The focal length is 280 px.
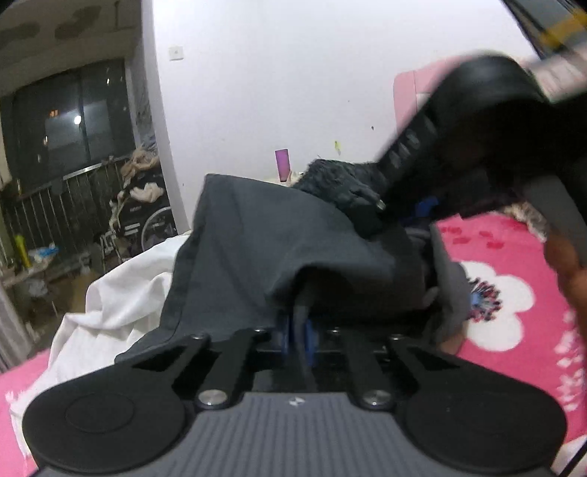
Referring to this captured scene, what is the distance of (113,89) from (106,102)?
182mm

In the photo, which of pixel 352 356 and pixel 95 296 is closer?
pixel 352 356

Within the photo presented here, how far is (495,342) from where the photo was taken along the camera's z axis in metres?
0.288

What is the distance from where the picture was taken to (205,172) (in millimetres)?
1491

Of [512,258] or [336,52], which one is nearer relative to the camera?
[512,258]

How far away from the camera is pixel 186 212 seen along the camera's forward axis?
1.472 metres

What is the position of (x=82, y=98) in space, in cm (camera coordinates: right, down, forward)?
(-236.3, -160.6, 214.3)

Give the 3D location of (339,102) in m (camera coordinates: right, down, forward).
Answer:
(0.247, -0.740, 1.372)

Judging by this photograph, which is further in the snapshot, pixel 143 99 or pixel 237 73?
pixel 143 99

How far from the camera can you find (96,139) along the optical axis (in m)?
2.364

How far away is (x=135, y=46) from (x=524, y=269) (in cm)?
339.0

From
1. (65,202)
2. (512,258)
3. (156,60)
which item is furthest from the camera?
(65,202)

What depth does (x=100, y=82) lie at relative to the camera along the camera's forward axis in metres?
2.223

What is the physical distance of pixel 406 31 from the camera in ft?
2.967

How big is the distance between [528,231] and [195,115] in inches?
62.77

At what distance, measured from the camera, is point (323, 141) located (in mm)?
1554

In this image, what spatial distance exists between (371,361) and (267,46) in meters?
1.969

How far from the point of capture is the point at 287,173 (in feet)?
4.511

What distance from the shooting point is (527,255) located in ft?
1.462

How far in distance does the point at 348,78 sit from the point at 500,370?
142.4cm

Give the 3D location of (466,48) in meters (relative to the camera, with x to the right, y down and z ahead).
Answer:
(0.680, -0.764, 0.745)

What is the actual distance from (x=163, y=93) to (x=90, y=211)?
190.7cm

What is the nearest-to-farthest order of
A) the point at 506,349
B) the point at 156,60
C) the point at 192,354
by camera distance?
the point at 192,354, the point at 506,349, the point at 156,60
